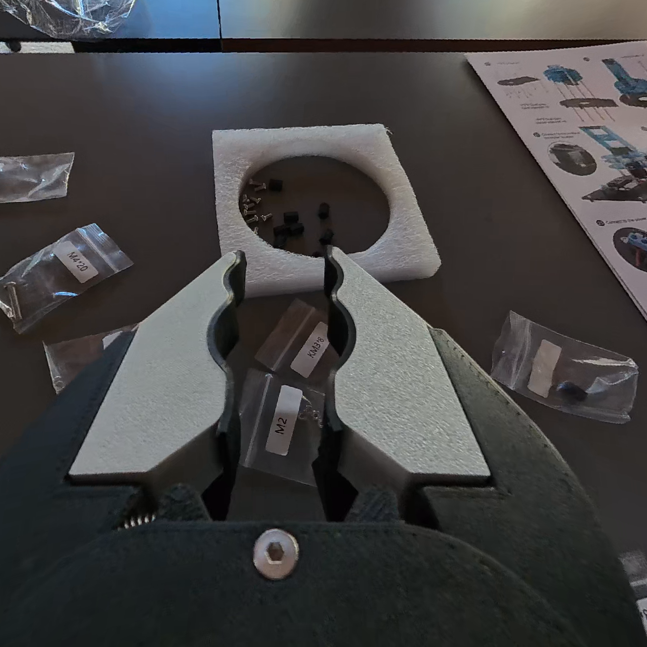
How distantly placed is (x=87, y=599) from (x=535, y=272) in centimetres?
25.0

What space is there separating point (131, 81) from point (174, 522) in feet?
1.03

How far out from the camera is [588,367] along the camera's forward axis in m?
0.21

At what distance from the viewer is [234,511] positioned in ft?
0.52

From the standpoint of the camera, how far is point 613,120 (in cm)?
31.0

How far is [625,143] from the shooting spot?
29.9 centimetres

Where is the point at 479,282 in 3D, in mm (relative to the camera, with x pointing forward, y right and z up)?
(226, 87, 26)

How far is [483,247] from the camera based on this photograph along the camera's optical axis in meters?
0.24

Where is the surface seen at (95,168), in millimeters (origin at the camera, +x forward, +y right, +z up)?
(219, -144, 99)

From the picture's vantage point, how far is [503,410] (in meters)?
0.08

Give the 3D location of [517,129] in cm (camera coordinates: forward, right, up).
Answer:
(29.0, 14.5, 14.9)

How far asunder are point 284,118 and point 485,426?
258mm

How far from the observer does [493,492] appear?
67 millimetres

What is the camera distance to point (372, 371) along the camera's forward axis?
0.280 ft

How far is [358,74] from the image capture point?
297 mm
